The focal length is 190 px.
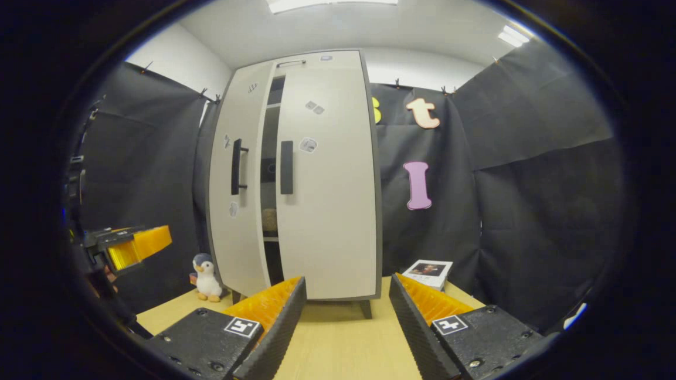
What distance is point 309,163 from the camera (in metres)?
0.45

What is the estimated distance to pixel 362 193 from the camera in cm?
46.5

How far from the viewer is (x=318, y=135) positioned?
46.1 cm

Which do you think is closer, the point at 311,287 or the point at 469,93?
the point at 311,287

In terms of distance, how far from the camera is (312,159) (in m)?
0.45

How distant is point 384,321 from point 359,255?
10.11 inches

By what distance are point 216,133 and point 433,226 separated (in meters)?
1.16

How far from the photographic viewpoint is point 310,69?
516mm

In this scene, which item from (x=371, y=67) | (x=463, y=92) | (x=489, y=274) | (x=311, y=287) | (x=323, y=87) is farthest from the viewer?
(x=371, y=67)

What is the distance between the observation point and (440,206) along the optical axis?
0.98 meters

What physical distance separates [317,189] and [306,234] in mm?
125

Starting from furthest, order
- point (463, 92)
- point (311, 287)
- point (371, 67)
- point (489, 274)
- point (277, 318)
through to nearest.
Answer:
point (371, 67), point (463, 92), point (489, 274), point (311, 287), point (277, 318)

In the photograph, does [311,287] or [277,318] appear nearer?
[277,318]

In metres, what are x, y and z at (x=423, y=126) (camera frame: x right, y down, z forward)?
(0.524, -0.452, 1.016)

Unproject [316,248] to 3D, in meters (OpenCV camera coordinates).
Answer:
(-0.053, 0.161, 0.431)

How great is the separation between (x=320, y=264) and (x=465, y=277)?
3.653 ft

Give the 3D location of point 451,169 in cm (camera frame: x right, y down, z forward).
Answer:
(68.5, -15.1, 98.1)

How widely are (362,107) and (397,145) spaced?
1.958 ft

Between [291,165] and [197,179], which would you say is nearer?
[291,165]

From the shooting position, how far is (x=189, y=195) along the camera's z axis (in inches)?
35.84

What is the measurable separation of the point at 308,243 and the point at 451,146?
1073mm

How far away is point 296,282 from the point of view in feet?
0.44

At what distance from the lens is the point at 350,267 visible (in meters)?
0.44
